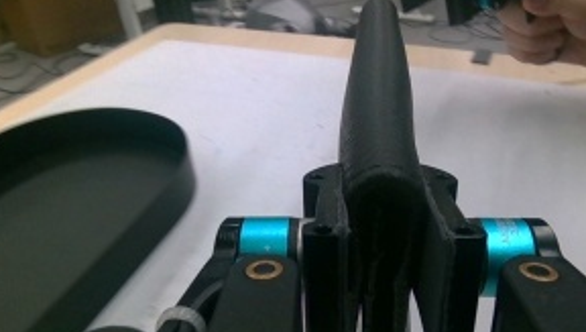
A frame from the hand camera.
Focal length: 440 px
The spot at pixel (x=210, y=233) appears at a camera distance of 0.275 m.
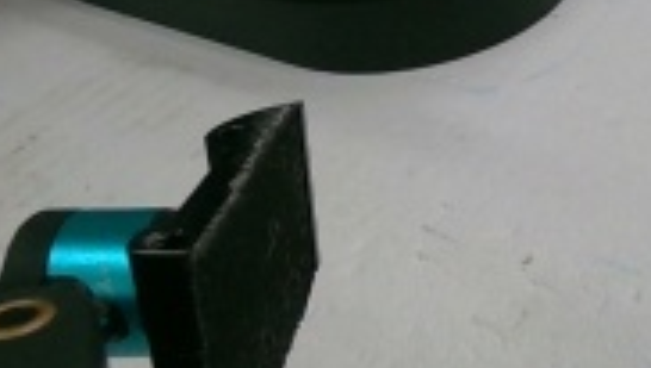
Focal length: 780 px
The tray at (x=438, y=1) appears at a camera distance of 0.277 m.
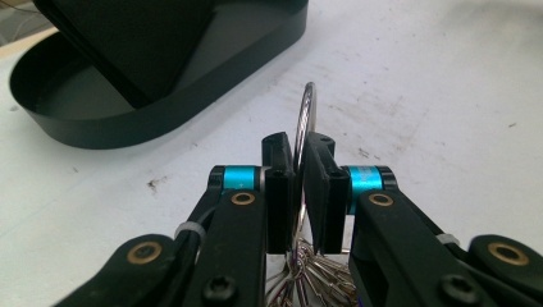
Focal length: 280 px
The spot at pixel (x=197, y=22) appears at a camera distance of 0.291 m.
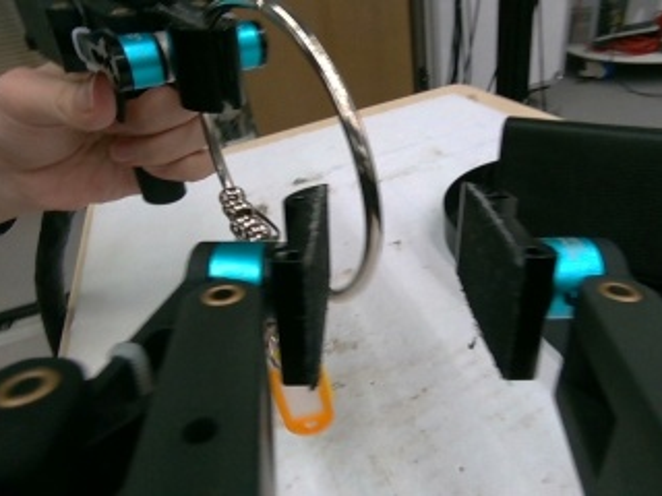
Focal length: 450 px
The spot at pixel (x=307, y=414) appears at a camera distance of 0.247 m.
